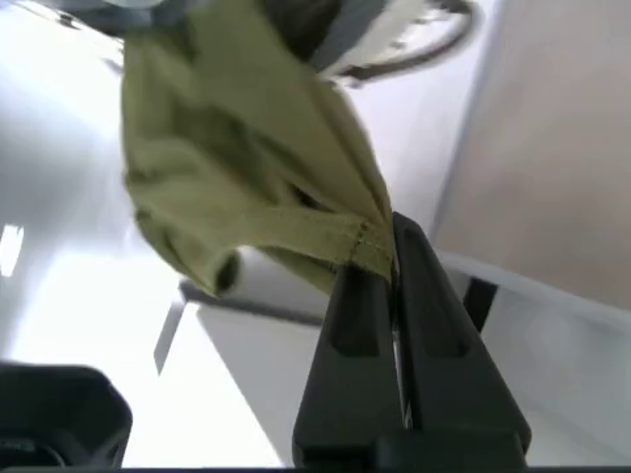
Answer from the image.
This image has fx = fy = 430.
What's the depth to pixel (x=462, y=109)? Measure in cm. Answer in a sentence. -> That's 104.6 cm.
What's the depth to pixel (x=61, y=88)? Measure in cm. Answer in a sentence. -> It's about 66.6 cm away.
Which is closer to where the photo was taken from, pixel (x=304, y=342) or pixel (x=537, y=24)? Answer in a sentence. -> Pixel (x=304, y=342) is nearer the lens.
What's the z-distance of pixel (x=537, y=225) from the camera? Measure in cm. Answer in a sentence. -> I'd say 86.0 cm.
